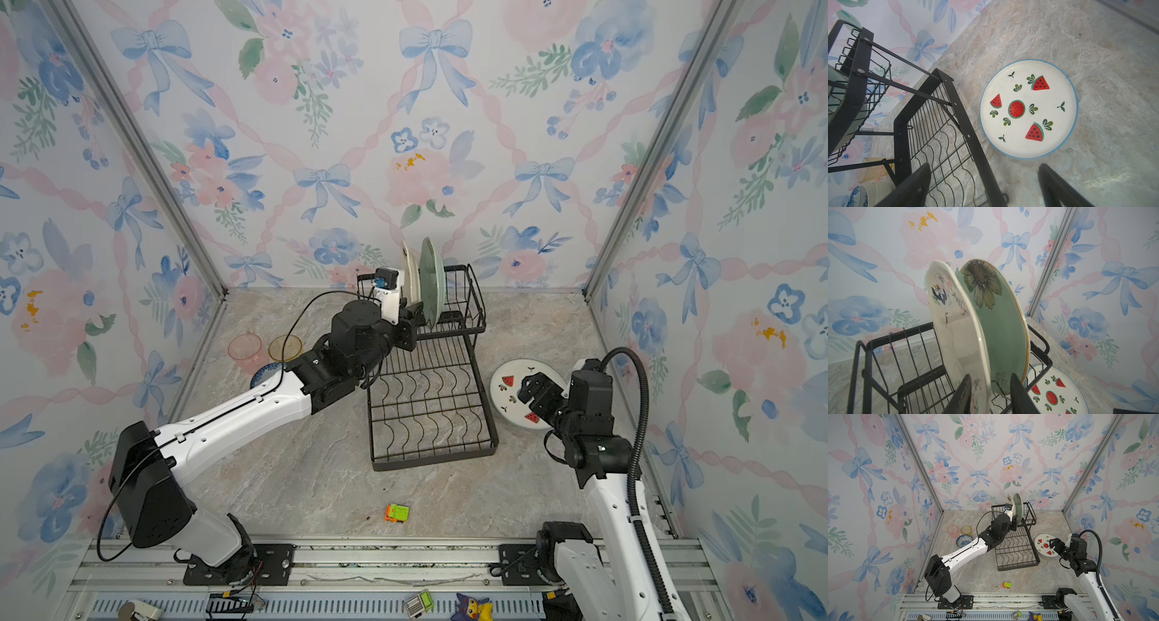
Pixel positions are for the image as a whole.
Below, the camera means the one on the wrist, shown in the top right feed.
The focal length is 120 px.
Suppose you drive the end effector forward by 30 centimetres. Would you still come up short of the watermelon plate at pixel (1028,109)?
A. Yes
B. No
B. No
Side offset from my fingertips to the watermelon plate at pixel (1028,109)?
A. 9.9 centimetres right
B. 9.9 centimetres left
A. 9.9 centimetres right
